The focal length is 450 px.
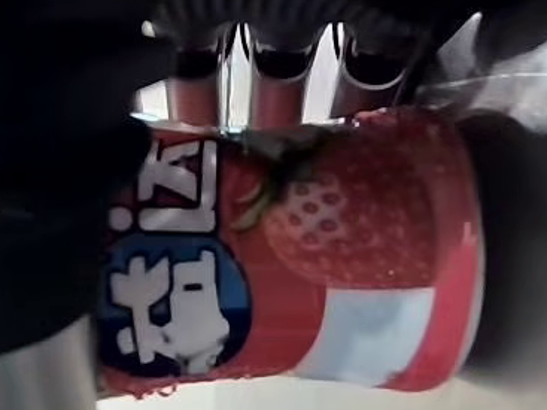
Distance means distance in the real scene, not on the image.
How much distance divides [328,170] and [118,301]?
46mm

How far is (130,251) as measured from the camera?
0.261 ft

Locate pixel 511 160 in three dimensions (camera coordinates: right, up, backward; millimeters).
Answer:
(45, 8, -96)

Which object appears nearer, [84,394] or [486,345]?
[84,394]

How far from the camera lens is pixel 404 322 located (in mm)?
90

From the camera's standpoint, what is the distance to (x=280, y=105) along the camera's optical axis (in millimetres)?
138

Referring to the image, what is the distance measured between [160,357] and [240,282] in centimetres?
2.1

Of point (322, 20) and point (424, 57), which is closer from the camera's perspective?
point (322, 20)

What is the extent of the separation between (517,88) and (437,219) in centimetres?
3.0

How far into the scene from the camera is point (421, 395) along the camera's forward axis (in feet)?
0.422

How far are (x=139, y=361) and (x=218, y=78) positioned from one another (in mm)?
87

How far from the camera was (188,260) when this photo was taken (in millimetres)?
82

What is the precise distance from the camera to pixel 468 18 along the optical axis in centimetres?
10.7

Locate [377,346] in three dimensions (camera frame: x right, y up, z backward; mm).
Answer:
(20, -28, -91)

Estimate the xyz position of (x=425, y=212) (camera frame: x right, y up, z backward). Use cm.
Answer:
(2.8, -0.2, -9.0)

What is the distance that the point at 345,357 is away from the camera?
0.091 meters

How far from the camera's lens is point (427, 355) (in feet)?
0.303

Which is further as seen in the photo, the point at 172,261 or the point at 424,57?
the point at 424,57

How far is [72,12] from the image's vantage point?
0.149 ft
